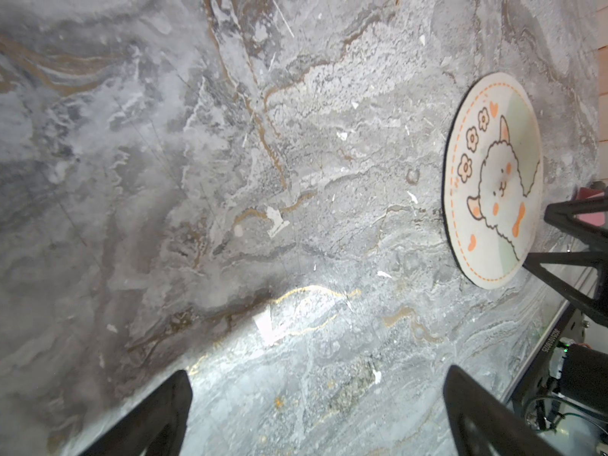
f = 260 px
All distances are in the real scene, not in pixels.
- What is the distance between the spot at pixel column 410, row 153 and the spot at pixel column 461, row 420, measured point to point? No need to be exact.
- 0.14 meters
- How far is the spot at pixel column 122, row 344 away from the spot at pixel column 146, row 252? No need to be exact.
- 0.03 meters
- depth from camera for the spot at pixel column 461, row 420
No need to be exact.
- 0.08 meters
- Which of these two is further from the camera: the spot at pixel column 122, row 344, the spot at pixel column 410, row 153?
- The spot at pixel column 410, row 153
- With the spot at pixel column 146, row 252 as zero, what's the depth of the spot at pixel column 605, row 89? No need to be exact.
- 0.29 meters
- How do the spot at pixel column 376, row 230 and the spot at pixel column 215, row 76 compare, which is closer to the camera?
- The spot at pixel column 215, row 76
